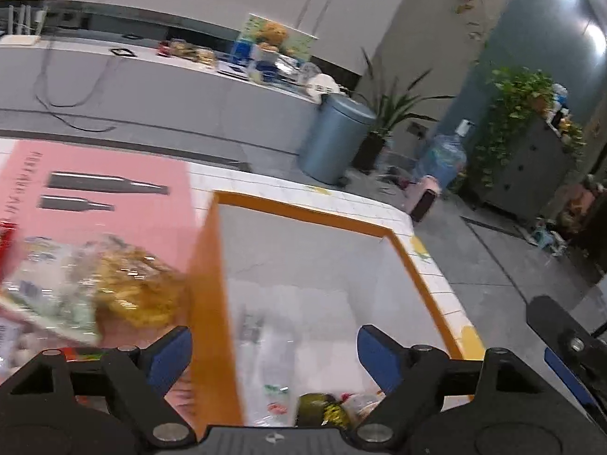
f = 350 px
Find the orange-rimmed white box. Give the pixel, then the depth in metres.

306,213, 0.339 m

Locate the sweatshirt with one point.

No sweatshirt visible

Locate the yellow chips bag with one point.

137,284

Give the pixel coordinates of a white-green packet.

44,291

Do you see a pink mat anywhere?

Yes

